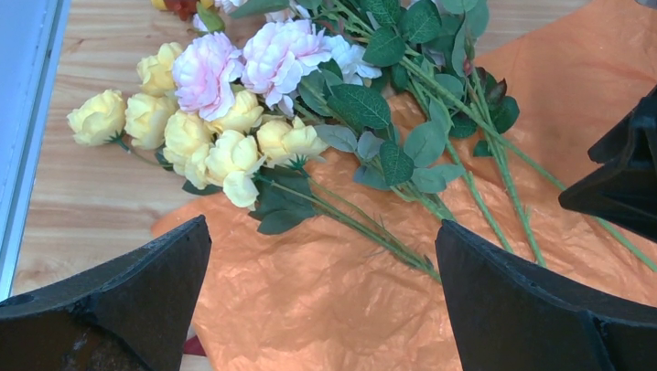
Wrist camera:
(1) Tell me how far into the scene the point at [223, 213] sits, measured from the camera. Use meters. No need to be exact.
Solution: around 0.35 m
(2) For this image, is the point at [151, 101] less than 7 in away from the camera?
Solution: no
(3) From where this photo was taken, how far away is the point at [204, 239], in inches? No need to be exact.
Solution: around 6 in
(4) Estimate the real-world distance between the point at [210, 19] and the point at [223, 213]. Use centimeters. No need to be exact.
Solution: around 17 cm
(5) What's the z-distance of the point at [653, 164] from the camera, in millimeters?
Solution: around 222 mm
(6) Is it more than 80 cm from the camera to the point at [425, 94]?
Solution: no
